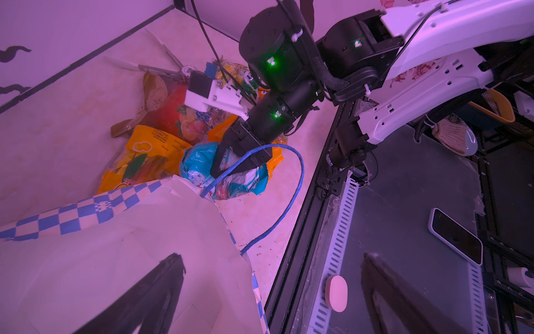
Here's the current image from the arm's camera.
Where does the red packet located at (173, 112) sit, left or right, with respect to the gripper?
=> I'm going with left.
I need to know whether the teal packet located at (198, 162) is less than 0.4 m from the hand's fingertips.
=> Yes.
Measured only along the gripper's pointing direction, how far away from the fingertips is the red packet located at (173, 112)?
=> Close to 0.37 m.
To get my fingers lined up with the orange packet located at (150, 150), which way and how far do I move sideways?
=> Something like 0.24 m to the left.
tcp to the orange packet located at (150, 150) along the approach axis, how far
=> Something like 0.29 m.
